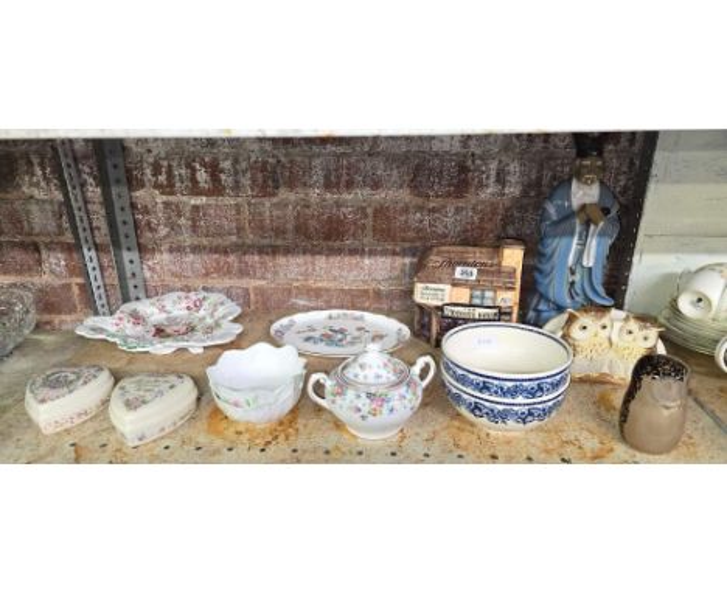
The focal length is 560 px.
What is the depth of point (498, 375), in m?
0.667
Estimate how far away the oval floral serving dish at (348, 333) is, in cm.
93.3
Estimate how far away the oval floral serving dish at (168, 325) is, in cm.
93.8
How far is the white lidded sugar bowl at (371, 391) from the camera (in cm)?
67.0
